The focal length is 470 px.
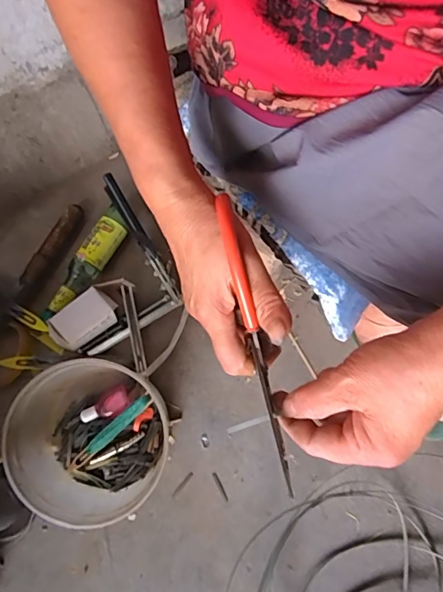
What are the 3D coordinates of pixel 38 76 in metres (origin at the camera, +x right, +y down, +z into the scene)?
(-0.220, -0.263, 0.569)

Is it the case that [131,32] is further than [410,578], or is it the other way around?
[410,578]

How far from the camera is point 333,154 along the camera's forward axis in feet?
1.022

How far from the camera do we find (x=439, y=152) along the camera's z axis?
0.283 m

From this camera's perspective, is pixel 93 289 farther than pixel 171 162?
Yes

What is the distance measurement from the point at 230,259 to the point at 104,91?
14.4 centimetres

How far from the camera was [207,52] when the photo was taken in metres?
0.351

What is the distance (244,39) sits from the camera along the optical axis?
1.013 ft

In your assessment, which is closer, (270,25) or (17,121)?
(270,25)

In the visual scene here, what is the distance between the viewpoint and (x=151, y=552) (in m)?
0.550

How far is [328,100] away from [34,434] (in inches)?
17.74

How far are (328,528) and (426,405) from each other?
1.214 ft

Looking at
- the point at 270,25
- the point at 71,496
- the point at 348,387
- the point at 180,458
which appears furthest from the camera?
the point at 180,458

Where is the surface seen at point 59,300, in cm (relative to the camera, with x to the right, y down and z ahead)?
(-20.6, 0.6, 60.5)

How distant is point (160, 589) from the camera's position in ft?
1.767

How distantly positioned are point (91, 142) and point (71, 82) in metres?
0.087

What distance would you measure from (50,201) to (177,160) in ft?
1.363

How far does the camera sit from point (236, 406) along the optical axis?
596mm

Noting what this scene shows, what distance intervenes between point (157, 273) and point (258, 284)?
31.8cm

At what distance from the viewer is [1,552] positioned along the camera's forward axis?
55.4 cm

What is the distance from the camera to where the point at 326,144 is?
1.025 ft

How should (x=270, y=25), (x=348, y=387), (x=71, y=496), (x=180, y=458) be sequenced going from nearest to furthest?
(x=348, y=387), (x=270, y=25), (x=71, y=496), (x=180, y=458)

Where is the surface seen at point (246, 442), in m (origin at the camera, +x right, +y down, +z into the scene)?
(0.031, 0.179, 0.582)
